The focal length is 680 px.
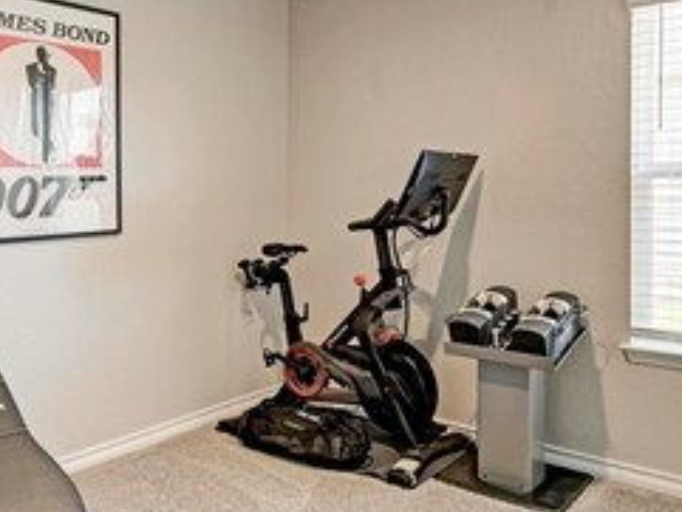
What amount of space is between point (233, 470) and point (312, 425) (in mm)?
434

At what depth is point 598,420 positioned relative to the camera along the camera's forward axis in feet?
10.9

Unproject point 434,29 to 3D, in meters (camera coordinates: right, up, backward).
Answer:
(0.53, 1.29, -3.72)

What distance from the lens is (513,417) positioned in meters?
3.17

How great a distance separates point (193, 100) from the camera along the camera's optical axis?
3.86 m

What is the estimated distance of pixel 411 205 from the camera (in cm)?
342

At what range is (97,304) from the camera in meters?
3.49

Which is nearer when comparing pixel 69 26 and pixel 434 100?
pixel 69 26

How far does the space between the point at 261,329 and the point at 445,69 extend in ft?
6.52

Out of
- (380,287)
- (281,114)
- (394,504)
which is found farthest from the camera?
(281,114)

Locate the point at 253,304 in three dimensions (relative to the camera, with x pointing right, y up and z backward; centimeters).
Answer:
(-55, -28, -437)

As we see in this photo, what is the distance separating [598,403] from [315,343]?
5.18ft

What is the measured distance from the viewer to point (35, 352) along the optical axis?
10.6 ft

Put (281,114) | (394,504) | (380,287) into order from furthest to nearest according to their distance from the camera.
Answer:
(281,114) → (380,287) → (394,504)

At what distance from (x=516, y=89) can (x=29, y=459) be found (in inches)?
106

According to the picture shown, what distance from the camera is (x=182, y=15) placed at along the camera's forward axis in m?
3.73

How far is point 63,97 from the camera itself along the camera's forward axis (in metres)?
3.20

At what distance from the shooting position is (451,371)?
3.89 metres

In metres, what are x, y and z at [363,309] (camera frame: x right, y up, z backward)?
(0.12, -0.26, -3.62)

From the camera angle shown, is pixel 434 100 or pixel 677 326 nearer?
pixel 677 326

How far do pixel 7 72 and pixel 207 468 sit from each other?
2.07 metres

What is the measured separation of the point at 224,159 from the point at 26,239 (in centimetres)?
129

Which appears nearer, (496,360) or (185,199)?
(496,360)
